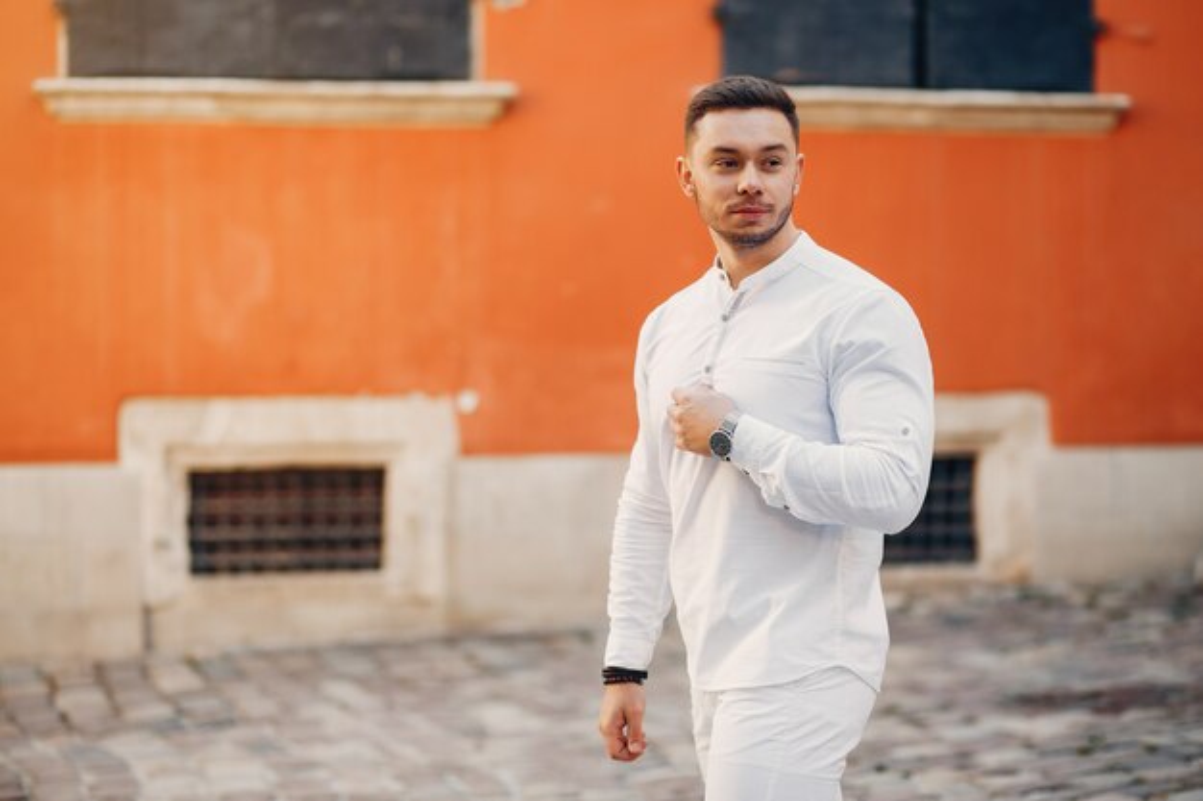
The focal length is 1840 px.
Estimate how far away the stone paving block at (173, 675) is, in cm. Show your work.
Endpoints: (150, 678), (201, 678)
True span ~ 21.3 cm
Apparent span = 201 - 150 = 51 px
Distance from the camera = focal length * true span / apparent span = 1840 * 21.3 / 51 = 768.5 cm
